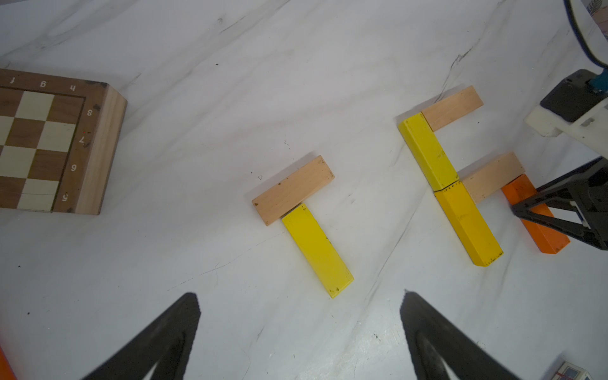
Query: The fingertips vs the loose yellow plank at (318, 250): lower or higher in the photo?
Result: Lower
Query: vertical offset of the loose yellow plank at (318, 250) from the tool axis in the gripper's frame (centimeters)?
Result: Down by 6.5 cm
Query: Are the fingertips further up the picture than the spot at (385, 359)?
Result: Yes
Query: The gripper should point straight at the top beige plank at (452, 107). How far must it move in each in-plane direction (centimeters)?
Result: Right by 19.4 cm, up by 4.8 cm
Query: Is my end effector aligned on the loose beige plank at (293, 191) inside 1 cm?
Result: No
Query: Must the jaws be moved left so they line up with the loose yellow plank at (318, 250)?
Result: No
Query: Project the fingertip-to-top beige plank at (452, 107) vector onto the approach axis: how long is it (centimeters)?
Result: 22.3 cm
